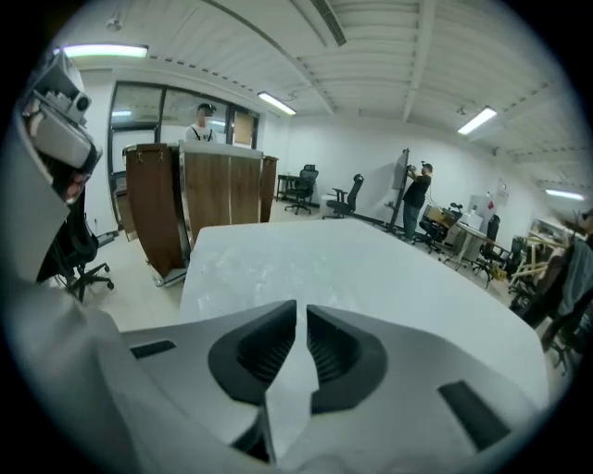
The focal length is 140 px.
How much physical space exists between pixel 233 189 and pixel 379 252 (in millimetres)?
1116

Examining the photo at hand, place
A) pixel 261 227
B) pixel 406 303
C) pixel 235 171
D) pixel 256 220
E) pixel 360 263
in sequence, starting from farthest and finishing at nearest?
pixel 256 220
pixel 235 171
pixel 261 227
pixel 360 263
pixel 406 303

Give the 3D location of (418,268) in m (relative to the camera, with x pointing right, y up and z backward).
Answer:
(0.293, -0.083, -0.275)

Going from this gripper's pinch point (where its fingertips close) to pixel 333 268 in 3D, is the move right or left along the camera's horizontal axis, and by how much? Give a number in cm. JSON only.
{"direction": "right", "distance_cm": 7.3}

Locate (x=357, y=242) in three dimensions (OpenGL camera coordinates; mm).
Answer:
(167, -20, -379)

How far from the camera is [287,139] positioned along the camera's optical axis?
3873 millimetres

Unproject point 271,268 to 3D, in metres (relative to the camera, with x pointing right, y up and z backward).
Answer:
(-0.050, -0.060, -0.247)

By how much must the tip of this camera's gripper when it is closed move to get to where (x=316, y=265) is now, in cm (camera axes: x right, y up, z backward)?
(4.2, -0.6, -16.0)

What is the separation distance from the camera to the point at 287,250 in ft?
1.00

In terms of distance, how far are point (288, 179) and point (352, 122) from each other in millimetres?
2265

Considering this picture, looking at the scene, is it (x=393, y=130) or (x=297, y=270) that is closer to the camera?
(x=297, y=270)

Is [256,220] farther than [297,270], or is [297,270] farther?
[256,220]

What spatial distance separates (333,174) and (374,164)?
1104 mm

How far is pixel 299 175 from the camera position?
11.375 ft

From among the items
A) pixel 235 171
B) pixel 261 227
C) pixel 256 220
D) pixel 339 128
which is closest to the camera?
pixel 261 227

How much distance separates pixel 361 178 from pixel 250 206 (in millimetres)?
2196

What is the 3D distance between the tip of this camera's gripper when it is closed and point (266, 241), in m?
0.24

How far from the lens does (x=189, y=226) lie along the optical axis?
0.79 m

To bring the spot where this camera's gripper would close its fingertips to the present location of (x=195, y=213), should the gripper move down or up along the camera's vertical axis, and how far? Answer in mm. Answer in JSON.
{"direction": "up", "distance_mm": 200}

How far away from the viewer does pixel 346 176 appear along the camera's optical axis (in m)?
3.39

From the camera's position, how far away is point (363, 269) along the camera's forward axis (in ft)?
0.85

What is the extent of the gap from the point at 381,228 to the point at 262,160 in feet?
9.78

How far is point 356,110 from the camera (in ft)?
8.80

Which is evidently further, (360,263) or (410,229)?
(410,229)

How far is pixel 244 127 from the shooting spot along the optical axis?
10.064ft

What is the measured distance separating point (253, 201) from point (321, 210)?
218.8cm

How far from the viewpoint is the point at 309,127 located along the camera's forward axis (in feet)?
11.21
